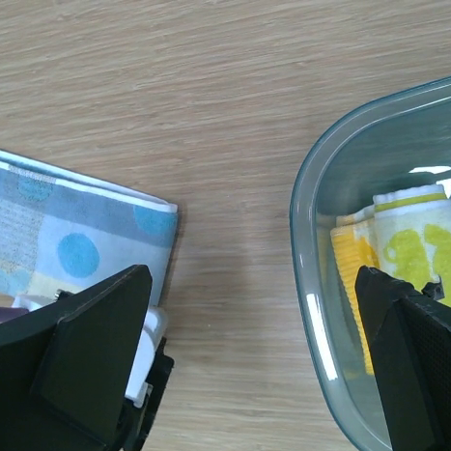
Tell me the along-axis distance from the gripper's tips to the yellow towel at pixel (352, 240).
9.1cm

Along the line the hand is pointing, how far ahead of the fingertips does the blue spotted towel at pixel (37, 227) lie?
15.9cm

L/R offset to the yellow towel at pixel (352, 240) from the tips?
right 7.1cm

